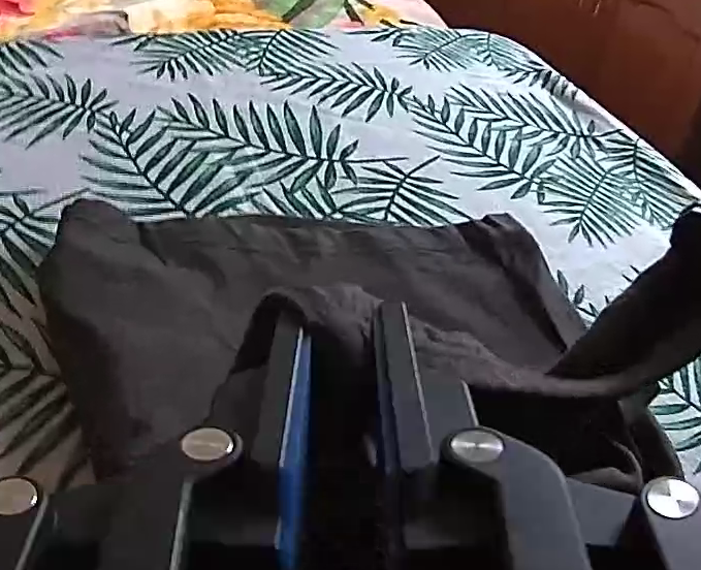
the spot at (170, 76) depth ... 39.3 centimetres
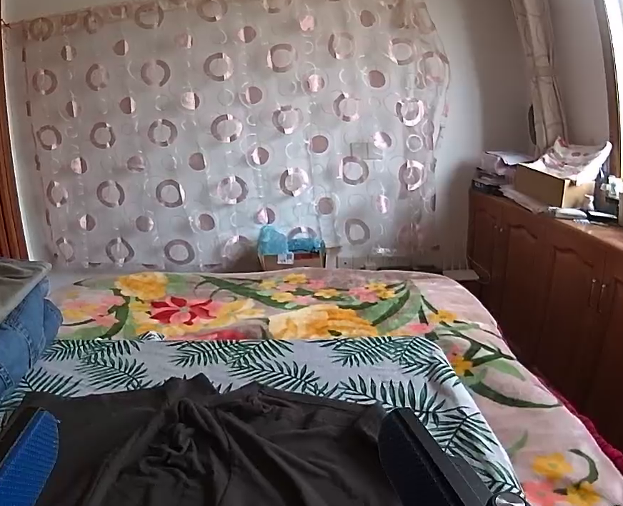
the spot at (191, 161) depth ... 209.6 centimetres
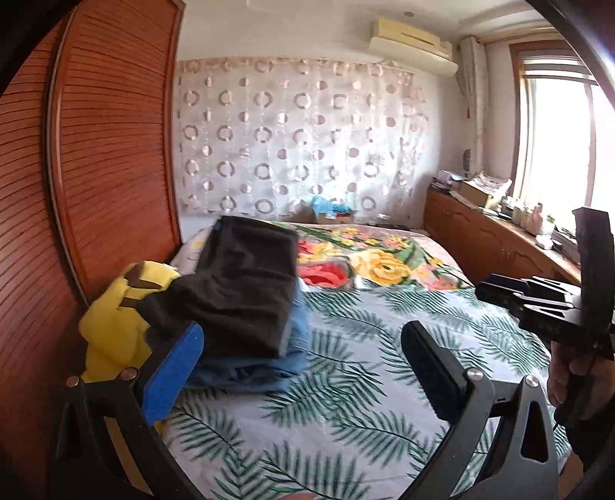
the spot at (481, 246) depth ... 139.2 centimetres
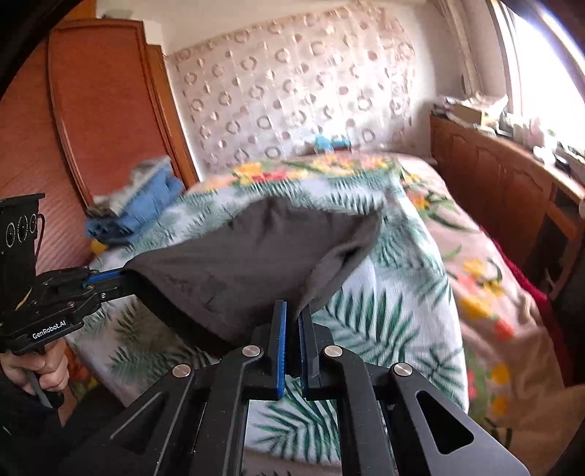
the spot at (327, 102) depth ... 169.8 centimetres
